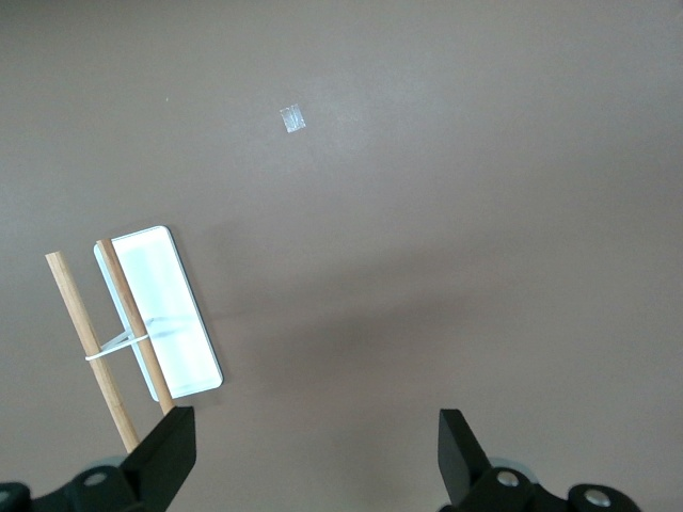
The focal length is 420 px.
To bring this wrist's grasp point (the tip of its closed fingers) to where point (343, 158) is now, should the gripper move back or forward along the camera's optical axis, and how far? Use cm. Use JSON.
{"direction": "forward", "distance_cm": 36.6}

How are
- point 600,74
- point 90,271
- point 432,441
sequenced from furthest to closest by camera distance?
1. point 432,441
2. point 90,271
3. point 600,74

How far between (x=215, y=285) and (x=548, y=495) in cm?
51.6

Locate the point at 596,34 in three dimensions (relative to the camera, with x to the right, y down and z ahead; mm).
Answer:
(304, -273, 495)

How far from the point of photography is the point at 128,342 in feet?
1.548

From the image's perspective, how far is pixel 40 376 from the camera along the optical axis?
1.960 ft

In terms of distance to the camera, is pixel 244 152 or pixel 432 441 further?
pixel 432 441

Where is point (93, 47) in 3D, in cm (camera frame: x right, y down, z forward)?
(-31.3, -26.6, 51.0)

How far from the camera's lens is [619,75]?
50.3 centimetres

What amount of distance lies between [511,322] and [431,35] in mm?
386

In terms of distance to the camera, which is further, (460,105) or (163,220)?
(163,220)

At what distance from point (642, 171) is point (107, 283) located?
0.726 m

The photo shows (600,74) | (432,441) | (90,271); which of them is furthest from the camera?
(432,441)

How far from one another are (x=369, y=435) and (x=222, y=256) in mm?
335

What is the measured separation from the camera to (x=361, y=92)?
1.686 ft

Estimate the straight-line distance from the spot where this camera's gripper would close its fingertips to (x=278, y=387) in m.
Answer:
0.455

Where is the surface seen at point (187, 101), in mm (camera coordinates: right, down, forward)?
(-199, -201, 520)

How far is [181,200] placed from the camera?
545 mm

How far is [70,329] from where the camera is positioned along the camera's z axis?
1.912 feet

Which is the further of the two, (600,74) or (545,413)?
(545,413)

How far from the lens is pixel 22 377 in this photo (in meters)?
0.598

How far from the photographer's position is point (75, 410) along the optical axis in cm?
60.7

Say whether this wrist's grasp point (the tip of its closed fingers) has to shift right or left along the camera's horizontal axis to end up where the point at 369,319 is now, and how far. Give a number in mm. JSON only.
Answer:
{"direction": "right", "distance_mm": 45}

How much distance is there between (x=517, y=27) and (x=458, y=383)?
0.469 m

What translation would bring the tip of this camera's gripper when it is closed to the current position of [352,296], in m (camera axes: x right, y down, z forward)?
(0.021, -0.014, 0.401)

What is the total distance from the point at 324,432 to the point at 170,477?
0.512 metres

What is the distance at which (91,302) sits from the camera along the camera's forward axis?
1.887 ft
